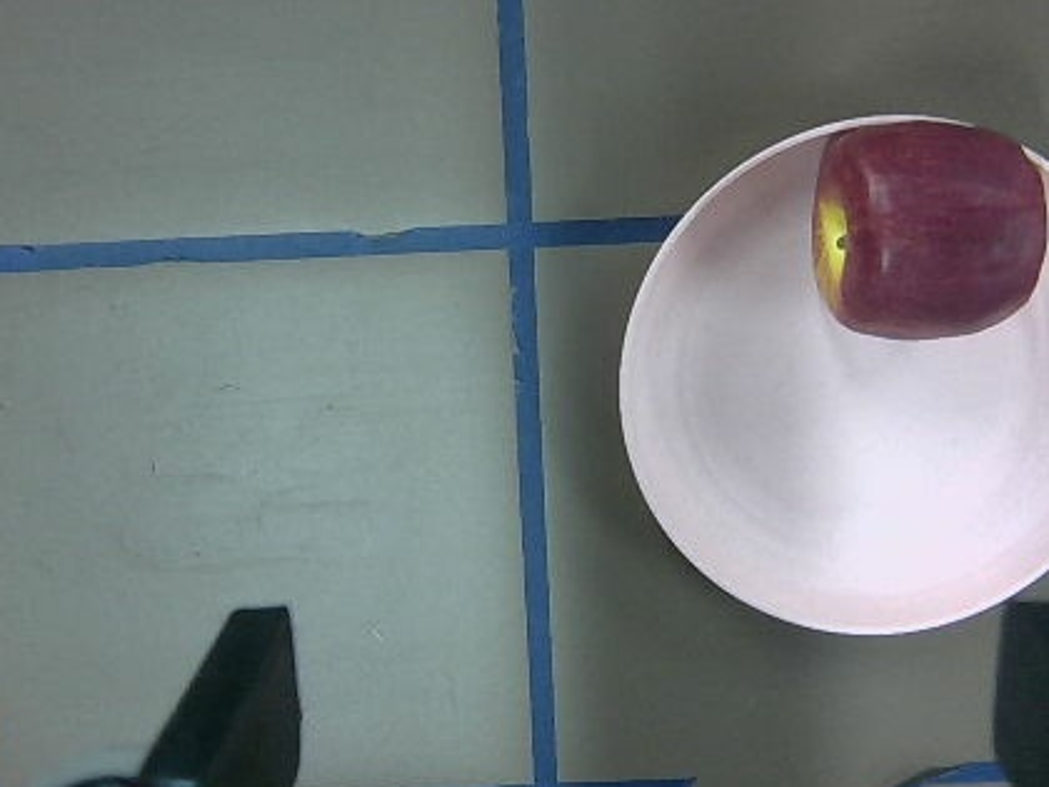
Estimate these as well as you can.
Not the length, the width: how wide is the apple located at 930,226?
~3.1 inches
Is it the plate located at 865,508 or the apple located at 930,226 that's closer to the camera?
the apple
